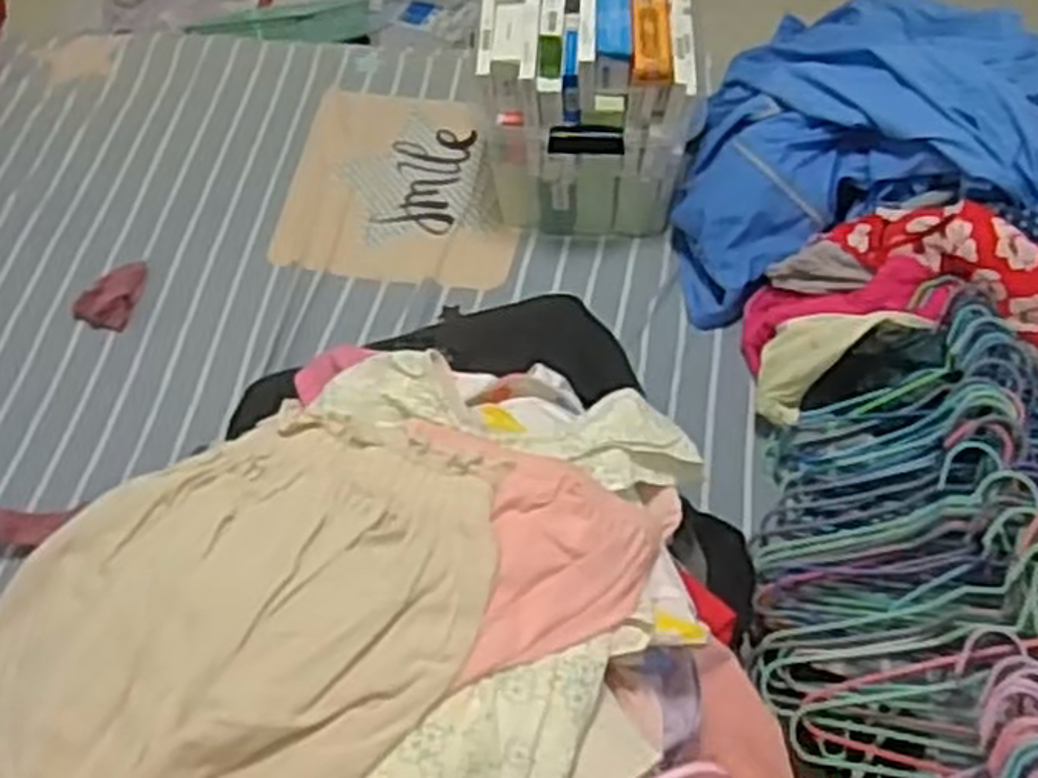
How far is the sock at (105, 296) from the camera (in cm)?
134.6
